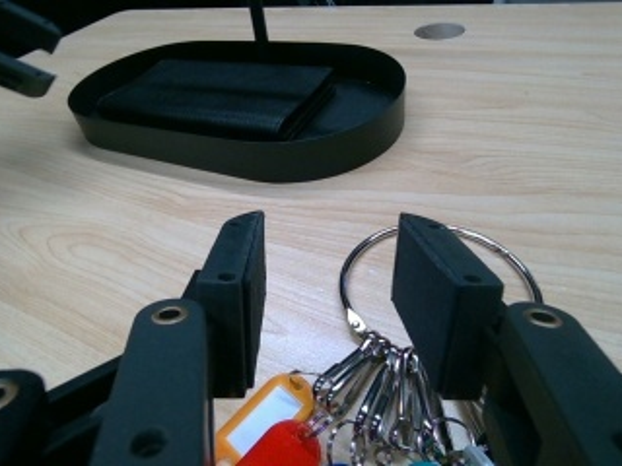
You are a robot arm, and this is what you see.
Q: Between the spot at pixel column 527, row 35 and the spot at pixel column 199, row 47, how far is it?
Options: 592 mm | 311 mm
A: 311 mm
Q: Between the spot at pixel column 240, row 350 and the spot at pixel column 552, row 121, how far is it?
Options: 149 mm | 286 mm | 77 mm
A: 286 mm
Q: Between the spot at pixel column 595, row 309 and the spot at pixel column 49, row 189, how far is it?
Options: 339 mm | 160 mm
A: 339 mm
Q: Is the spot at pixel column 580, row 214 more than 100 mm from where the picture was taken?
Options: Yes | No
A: Yes
